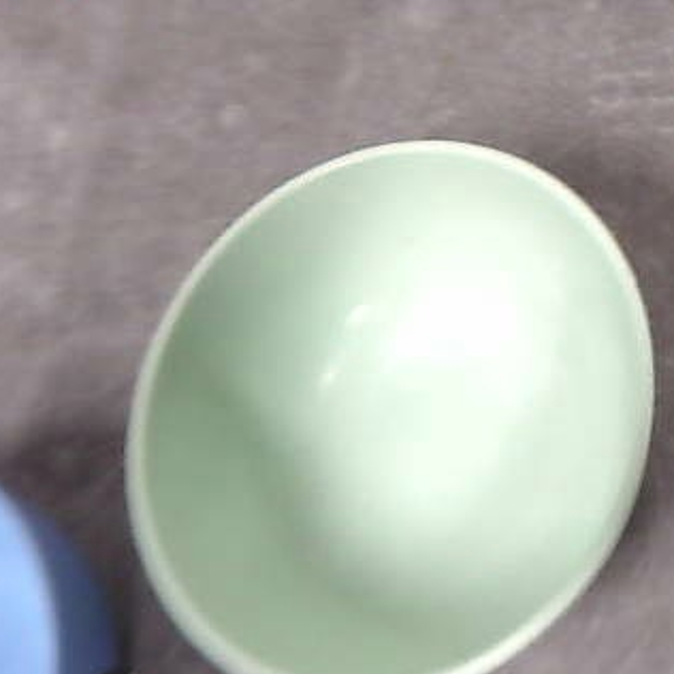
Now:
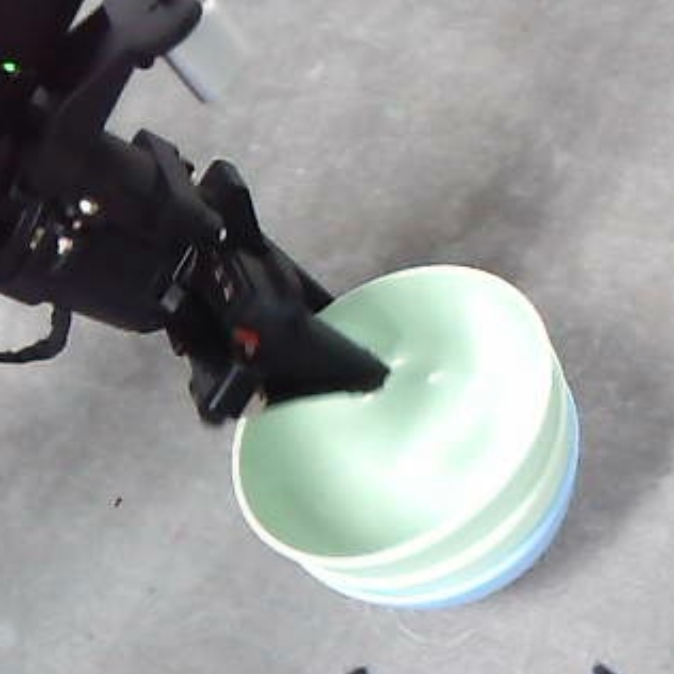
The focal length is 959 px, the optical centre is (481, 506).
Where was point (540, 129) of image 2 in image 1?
[22, 103]
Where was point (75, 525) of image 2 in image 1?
out of view
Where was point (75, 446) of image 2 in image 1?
out of view
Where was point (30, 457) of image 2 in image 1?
out of view
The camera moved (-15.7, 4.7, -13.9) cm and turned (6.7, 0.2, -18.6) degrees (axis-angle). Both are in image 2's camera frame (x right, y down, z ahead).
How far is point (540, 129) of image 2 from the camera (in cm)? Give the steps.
Same point in image 1: (22, 103)
Lens distortion: small
Corrected for the turn = (22, 103) rotated by (-6.7, -0.2, 18.6) degrees = (168, 109)
Disparity in x = 168 - 540 = -372 px
Pixels from centre = 168 - 481 = -313 px
Depth = (focal length * move right - pixels from centre * move ahead) / disparity = (959 * (-15.7) - (-313) * (-13.9)) / (-372) = (-15056.3 - 4350.7) / (-372) = -19407 / (-372) = 52.2 cm
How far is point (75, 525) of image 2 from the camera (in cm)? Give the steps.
Same point in image 1: out of view, so can't triangulate
Depth by eye: about 49.7 cm
